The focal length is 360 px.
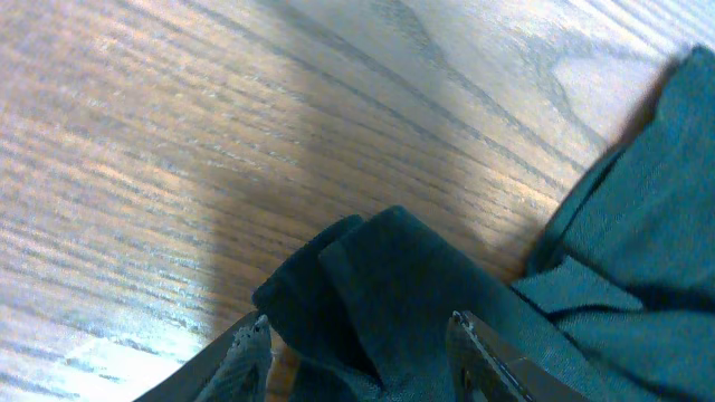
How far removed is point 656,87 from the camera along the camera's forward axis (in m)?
0.193

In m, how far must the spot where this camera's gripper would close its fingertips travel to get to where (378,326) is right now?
0.028

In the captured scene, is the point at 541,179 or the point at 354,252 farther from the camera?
the point at 541,179

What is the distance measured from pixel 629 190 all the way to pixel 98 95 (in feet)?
0.725

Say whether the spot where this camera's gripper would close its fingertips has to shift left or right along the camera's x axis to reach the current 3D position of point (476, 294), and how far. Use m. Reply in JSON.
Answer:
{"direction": "right", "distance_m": 0.042}

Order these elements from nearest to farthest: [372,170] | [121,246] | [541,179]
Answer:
[121,246], [372,170], [541,179]

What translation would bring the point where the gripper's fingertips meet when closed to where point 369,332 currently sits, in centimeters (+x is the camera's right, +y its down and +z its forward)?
(0.4, 1.0, 2.5)

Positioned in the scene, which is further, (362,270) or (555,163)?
(555,163)

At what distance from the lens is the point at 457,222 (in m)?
0.150

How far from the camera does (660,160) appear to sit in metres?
0.173

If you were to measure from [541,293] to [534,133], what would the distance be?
0.074m

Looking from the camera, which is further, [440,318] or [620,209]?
[620,209]

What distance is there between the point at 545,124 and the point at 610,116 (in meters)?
0.041

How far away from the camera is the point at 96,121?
0.398ft

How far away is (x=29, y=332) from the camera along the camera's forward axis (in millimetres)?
108

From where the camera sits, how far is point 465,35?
166 millimetres

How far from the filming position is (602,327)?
0.144m

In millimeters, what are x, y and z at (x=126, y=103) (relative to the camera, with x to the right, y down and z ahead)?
(-81, -34, 125)

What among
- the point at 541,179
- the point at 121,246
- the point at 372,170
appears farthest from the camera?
the point at 541,179

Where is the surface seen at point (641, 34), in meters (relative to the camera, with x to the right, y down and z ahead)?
(0.153, -0.091, 0.195)

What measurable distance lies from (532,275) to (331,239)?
87mm

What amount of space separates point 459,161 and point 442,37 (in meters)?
0.057

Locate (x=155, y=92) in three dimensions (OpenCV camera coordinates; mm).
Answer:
(-73, -39, 128)

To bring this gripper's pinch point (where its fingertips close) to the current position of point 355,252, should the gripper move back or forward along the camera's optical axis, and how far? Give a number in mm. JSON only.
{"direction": "forward", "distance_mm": 27}

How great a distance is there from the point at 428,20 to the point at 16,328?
0.612 feet

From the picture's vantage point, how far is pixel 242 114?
0.134 meters

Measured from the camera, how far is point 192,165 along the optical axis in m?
0.127
